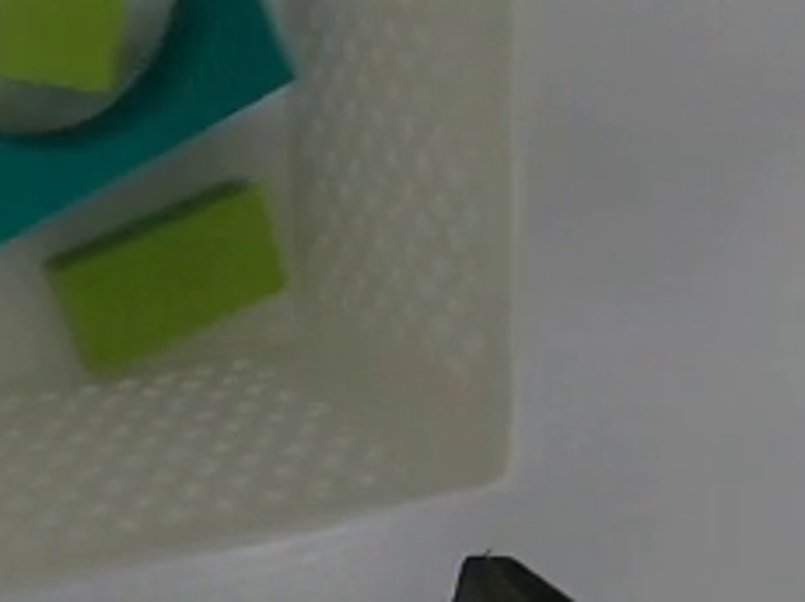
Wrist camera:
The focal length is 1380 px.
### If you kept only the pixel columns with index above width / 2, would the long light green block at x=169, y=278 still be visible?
no

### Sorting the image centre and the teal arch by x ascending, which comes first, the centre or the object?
the object

